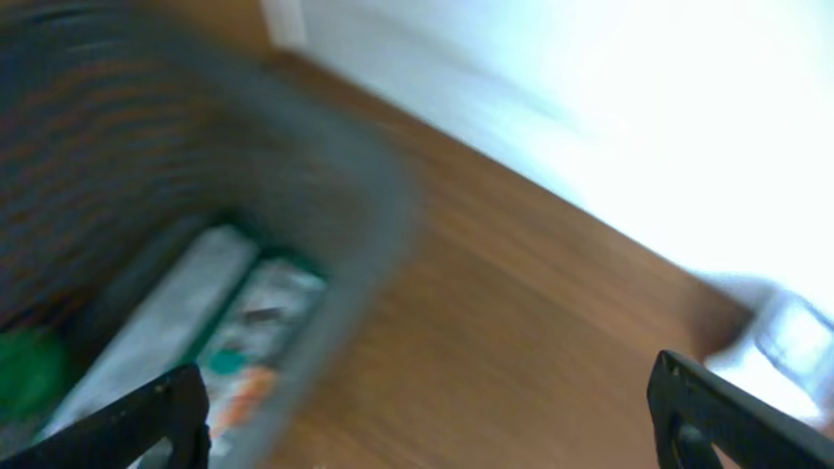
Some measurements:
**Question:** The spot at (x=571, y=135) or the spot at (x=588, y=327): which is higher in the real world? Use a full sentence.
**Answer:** The one that's higher is the spot at (x=571, y=135).

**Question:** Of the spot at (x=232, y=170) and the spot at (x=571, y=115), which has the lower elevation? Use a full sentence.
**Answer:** The one that's lower is the spot at (x=232, y=170).

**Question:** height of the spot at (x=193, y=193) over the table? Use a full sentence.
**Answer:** Relative to the table, the height of the spot at (x=193, y=193) is 2.5 inches.

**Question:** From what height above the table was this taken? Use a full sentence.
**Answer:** The camera is 19.7 inches above the table.

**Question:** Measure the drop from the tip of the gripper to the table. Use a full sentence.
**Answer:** The fingertips are 15.8 inches off the table.

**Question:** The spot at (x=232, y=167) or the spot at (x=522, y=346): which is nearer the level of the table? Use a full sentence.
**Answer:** The one that's lower is the spot at (x=522, y=346).

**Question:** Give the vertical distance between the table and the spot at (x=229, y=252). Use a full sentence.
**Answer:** Relative to the table, the height of the spot at (x=229, y=252) is 3.0 inches.

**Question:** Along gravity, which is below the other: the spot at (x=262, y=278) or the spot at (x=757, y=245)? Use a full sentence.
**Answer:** The one that's lower is the spot at (x=262, y=278).

